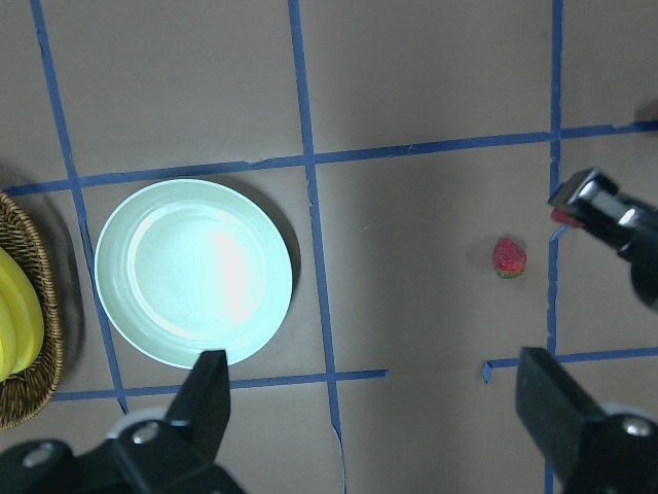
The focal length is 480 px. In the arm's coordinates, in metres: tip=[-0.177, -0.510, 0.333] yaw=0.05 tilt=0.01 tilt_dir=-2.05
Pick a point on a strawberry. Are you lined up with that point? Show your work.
Strawberry: pixel (508, 254)
Going straight down, the gripper lands at: (357, 214)
Error right in the image ≈ 0.146 m
Error up in the image ≈ -0.038 m
Image right, in the arm's axes = (cos(yaw), sin(yaw)) = (cos(0.05), sin(0.05)) = (0.999, 0.050)
Image up, in the arm's axes = (-sin(yaw), cos(yaw)) = (-0.050, 0.999)
Move = error right × image right + error up × image up = 0.146 × (0.999, 0.050) + (-0.038) × (-0.050, 0.999) = (0.148, -0.031) m
New position = tip + move = (-0.177, -0.510) + (0.148, -0.031) = (-0.029, -0.541) m
Length of the move = √(0.148² + (-0.031)²) = 0.151 m
Lined up (within 0.02 m)? 0.151 ≥ 0.02, so no
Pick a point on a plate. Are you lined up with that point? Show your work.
Plate: pixel (192, 270)
Going straight down, the gripper lands at: (357, 214)
Error right in the image ≈ -0.169 m
Error up in the image ≈ -0.055 m
Image right, in the arm's axes = (cos(yaw), sin(yaw)) = (cos(0.05), sin(0.05)) = (0.999, 0.050)
Image up, in the arm's axes = (-sin(yaw), cos(yaw)) = (-0.050, 0.999)
Move = error right × image right + error up × image up = -0.169 × (0.999, 0.050) + (-0.055) × (-0.050, 0.999) = (-0.166, -0.063) m
New position = tip + move = (-0.177, -0.510) + (-0.166, -0.063) = (-0.343, -0.573) m
Length of the move = √((-0.166)² + (-0.063)²) = 0.178 m
Lined up (within 0.02 m)? 0.178 ≥ 0.02, so no
